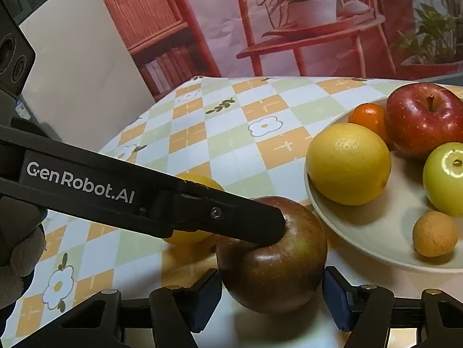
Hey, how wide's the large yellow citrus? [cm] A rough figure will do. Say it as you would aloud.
six centimetres
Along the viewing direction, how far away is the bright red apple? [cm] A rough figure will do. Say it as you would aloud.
eighteen centimetres
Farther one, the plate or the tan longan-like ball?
the plate
